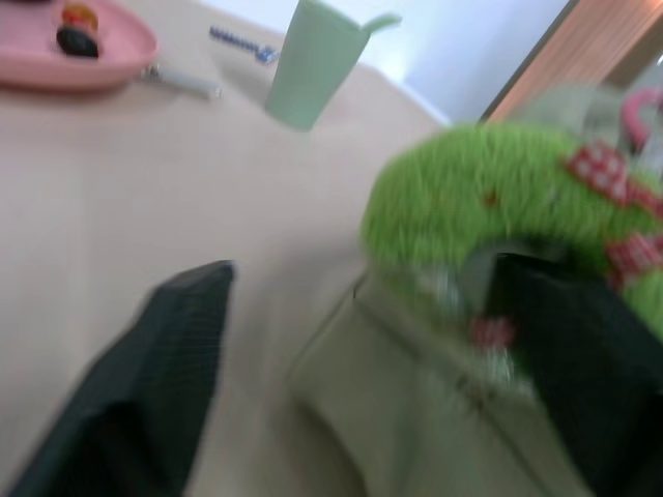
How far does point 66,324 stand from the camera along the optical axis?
0.16 metres

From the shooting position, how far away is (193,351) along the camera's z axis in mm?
73

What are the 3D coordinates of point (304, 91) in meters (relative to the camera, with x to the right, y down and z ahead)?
(-0.025, -0.148, 0.380)

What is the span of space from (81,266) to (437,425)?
0.16 meters

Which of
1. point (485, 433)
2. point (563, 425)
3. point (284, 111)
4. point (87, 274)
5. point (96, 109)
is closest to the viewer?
point (563, 425)

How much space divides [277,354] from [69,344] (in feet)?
0.27

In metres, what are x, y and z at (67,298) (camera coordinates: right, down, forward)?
(-0.108, 0.020, 0.166)

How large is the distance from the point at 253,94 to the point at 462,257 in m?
0.38

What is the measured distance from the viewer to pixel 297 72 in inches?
14.45

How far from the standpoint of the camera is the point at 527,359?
3.43 inches

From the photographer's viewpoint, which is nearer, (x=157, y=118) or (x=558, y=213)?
(x=558, y=213)

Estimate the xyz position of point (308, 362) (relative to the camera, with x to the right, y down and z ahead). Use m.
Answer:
(-0.009, 0.044, 0.159)

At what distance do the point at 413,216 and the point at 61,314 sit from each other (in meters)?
0.15

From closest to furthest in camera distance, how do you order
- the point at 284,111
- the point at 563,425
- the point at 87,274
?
the point at 563,425
the point at 87,274
the point at 284,111

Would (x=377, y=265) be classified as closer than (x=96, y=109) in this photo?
Yes

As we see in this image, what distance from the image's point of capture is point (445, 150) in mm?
93

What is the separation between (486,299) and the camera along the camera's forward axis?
0.323 ft

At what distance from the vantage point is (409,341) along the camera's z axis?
0.13 m

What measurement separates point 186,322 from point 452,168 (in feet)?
0.21

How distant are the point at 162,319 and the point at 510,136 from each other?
80mm

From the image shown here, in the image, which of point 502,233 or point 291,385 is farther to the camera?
point 291,385

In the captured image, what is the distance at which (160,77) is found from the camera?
0.34m

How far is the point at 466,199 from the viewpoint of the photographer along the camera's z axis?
0.298 ft
